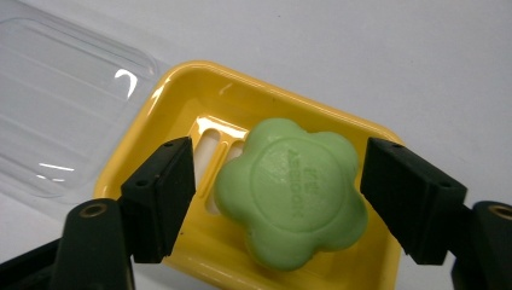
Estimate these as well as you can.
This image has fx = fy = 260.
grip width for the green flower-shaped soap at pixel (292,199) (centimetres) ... 6
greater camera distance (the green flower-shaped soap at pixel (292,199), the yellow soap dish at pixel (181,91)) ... yellow soap dish
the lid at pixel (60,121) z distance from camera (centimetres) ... 16
